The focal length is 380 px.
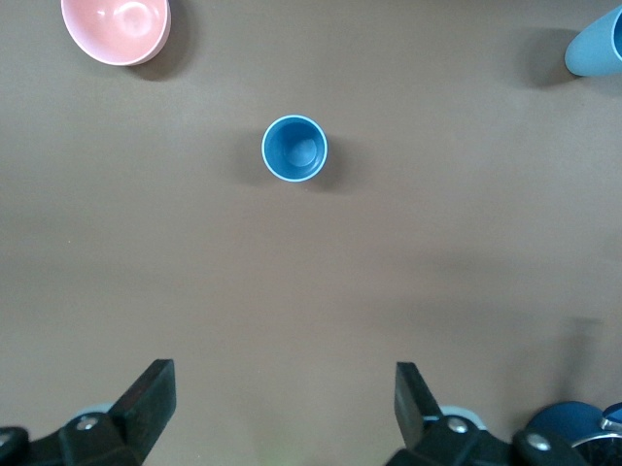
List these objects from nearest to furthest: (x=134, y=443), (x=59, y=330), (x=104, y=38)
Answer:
(x=134, y=443), (x=104, y=38), (x=59, y=330)

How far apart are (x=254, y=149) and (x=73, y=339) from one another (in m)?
0.45

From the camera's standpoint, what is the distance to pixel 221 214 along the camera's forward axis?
1.889 feet

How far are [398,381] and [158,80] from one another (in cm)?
54.7

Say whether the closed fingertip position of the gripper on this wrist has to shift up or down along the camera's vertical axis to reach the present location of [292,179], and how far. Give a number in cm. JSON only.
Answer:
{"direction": "up", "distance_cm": 12.8}

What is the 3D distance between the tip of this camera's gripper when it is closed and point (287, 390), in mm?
516

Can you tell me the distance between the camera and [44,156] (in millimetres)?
566

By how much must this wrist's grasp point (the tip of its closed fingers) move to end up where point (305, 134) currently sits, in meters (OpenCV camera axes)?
(0.000, -0.200, 0.363)

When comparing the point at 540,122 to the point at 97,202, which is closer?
the point at 540,122

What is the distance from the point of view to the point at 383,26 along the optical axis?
1.684 ft

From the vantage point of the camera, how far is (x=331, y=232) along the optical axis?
576 mm

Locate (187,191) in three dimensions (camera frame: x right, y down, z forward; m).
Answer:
(-0.192, -0.065, 0.570)

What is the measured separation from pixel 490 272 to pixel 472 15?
0.37m

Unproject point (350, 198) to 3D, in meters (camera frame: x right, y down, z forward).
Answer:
(0.055, -0.054, 0.564)

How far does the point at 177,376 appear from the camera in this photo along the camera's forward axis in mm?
637

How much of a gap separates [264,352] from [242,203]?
25.0cm

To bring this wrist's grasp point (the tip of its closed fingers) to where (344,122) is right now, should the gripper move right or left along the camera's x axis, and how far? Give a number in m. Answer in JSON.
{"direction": "right", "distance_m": 0.055}

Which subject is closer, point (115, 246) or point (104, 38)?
point (104, 38)

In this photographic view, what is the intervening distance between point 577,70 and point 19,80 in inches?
30.83

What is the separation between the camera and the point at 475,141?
54.0 cm

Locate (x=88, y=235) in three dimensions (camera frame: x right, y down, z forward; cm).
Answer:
(-35.5, 0.1, 59.0)

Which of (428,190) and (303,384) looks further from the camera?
(303,384)

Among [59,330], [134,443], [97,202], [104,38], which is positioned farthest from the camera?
[59,330]

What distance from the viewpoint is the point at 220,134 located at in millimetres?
551

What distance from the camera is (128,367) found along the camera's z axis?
25.07 inches

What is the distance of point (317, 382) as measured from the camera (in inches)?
24.82

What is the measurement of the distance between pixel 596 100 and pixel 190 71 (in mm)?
574
